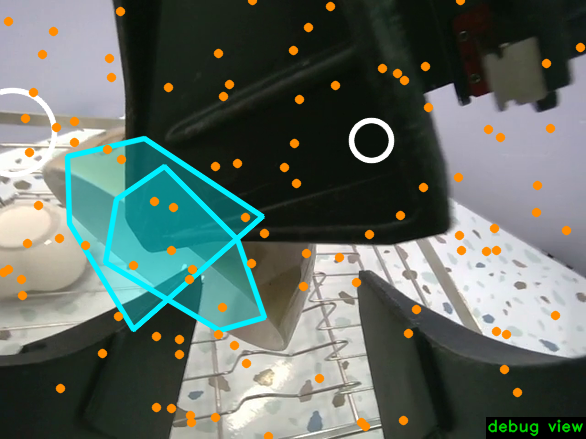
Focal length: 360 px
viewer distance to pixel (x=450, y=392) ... 6.7 cm.
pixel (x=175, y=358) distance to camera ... 12.0 cm.
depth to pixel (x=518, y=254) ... 51.8 cm.
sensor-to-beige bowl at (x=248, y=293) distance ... 11.4 cm.
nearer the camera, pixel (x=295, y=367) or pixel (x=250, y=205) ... Pixel (x=250, y=205).
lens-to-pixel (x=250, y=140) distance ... 6.5 cm.
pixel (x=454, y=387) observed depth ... 6.5 cm.
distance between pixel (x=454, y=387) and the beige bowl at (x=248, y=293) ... 6.7 cm.
